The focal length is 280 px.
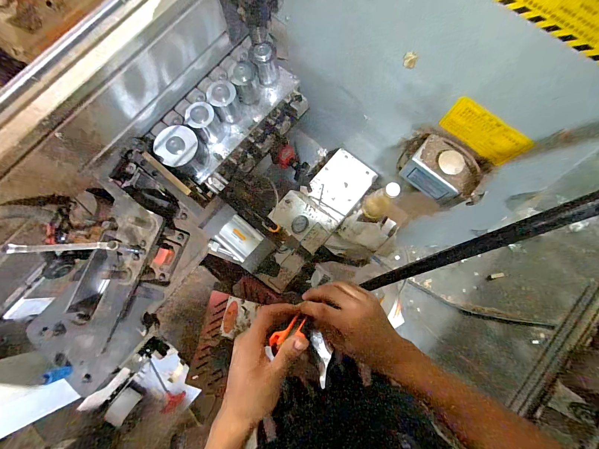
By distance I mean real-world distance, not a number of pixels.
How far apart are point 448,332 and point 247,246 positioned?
1363mm

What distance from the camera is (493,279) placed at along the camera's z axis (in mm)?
1519

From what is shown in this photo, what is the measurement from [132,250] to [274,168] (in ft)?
1.372

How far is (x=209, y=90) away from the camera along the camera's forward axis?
2.087ft

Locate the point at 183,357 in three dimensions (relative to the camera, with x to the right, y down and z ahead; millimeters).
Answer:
(-267, 306, 638)

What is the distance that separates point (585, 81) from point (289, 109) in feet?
1.748

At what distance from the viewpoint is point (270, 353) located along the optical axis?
1.141 feet

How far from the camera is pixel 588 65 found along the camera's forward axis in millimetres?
352

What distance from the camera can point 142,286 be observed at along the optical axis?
60.7 cm

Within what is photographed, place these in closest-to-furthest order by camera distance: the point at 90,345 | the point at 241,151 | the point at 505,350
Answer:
1. the point at 90,345
2. the point at 241,151
3. the point at 505,350

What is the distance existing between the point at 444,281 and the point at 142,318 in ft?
4.695

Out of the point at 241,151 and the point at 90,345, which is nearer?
the point at 90,345

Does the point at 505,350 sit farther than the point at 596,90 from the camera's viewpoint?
Yes

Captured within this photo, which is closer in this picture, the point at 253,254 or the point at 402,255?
the point at 253,254

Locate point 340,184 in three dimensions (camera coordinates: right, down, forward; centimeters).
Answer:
(13.1, -12.6, 87.4)

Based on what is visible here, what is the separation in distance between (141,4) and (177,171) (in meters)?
0.303

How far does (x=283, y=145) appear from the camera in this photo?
0.775 metres

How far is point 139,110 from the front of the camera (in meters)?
0.555

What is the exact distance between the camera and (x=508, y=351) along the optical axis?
1317 millimetres

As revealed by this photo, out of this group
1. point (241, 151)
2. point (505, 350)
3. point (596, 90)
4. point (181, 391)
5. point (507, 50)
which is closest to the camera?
point (596, 90)

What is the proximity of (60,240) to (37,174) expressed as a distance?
0.125 m

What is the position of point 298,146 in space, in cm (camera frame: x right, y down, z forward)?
(-0.2, -28.9, 102.6)

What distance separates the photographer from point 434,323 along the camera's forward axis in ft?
4.796
